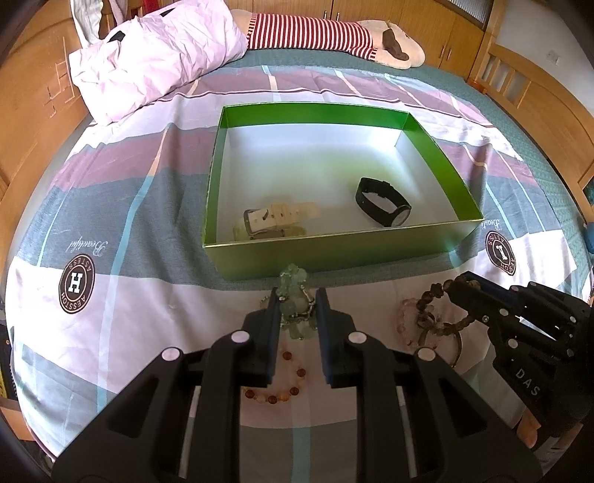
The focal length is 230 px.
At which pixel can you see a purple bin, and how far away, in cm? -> no purple bin visible
Find the real distance, not the image one, between point column 251, row 80 and point column 286, row 52. Measure in cm. -> 37.0 centimeters
